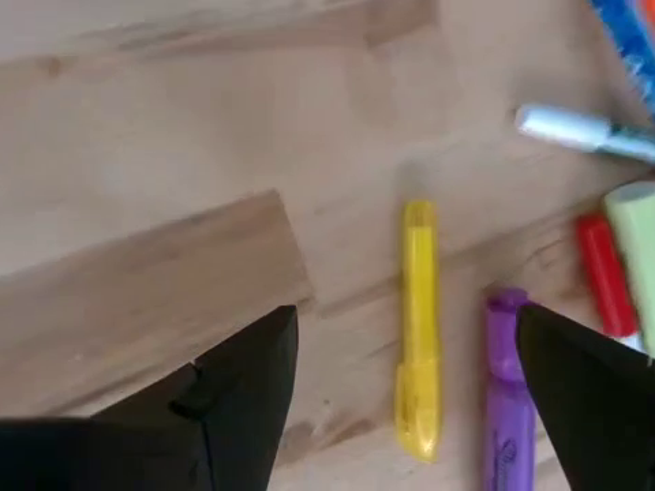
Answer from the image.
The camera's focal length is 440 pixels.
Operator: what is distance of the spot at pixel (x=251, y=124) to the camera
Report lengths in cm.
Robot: 12.9
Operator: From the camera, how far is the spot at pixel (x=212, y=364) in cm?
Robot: 7.6
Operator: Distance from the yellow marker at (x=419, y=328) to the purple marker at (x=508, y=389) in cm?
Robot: 3.8
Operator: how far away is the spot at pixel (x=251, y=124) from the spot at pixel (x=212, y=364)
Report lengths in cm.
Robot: 7.6
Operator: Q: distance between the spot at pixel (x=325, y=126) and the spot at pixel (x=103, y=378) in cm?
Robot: 9.8
